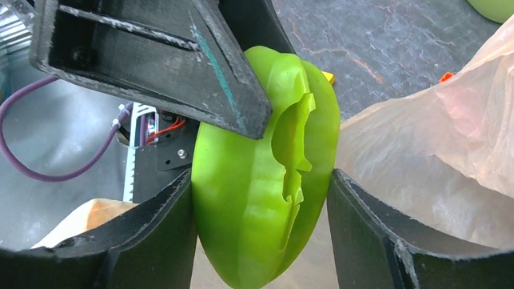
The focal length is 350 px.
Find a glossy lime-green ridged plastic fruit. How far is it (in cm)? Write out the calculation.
Pixel: (260, 179)
Opposite edges: (230, 286), (290, 55)
Size in pixels = sqrt((290 - 230)^2 + (286 - 55)^2) = 239 px
Physical size ≈ 9.0 cm
Depth = focal length * physical size / size in pixels = 350 * 9.0 / 239 = 13.2 cm
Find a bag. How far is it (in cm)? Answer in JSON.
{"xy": [475, 153], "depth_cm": 25.8}
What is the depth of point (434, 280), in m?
0.052
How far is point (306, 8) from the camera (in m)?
0.517
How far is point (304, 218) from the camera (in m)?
0.132
